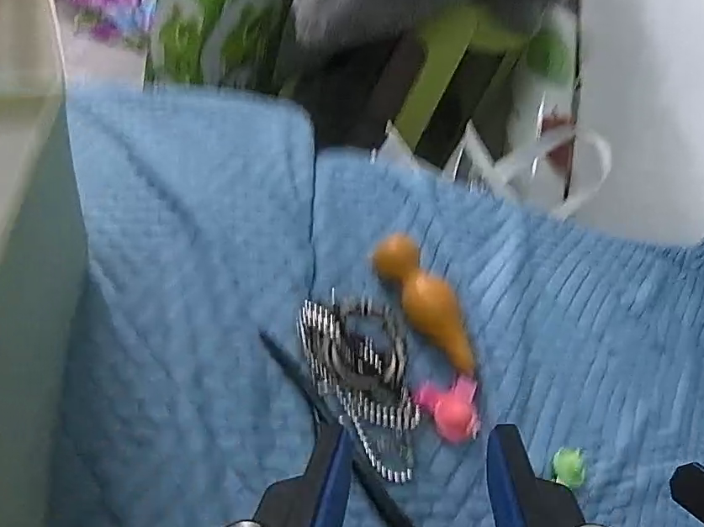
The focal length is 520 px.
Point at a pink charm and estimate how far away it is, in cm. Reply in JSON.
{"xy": [454, 407], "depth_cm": 25.5}
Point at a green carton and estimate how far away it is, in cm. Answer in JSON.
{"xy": [220, 13], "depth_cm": 55.3}
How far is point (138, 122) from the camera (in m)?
0.28
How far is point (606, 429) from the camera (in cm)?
31.4
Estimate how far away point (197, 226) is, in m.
0.26
